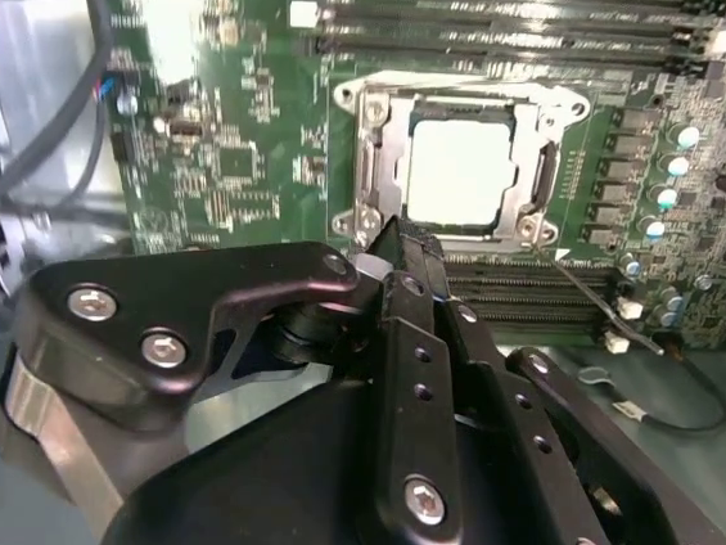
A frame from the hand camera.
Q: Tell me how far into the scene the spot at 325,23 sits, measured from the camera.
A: The spot at 325,23 sits about 18.9 cm away.
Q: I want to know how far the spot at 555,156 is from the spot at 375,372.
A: Looks like 15.6 cm.
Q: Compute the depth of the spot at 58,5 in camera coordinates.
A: The depth is 20.2 cm.
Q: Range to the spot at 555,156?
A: It's 21.0 cm away.
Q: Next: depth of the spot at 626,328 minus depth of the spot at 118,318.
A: Around 16.7 cm, I think.
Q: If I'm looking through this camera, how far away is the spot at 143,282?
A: The spot at 143,282 sits about 8.1 cm away.
